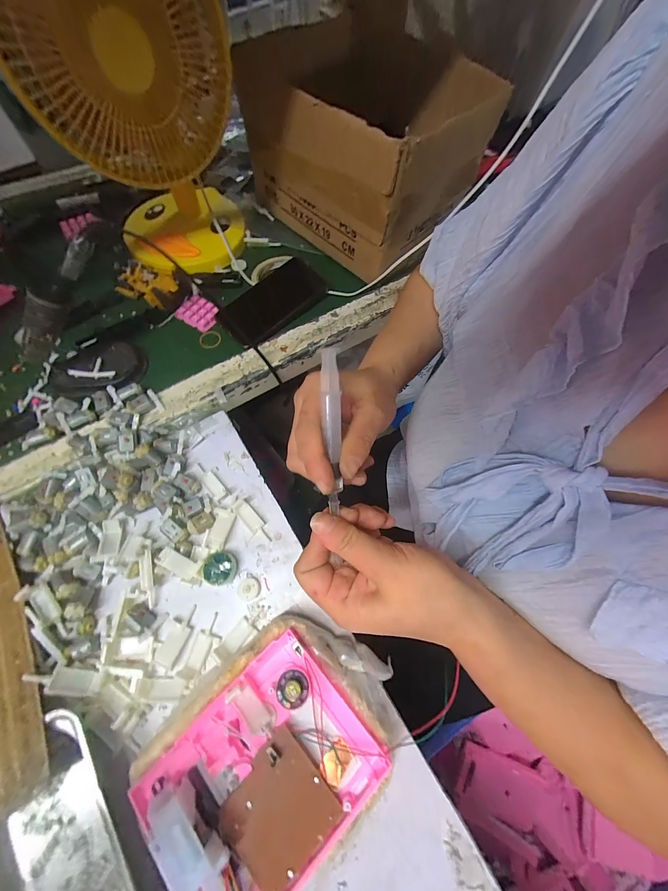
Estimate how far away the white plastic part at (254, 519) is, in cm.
34.8
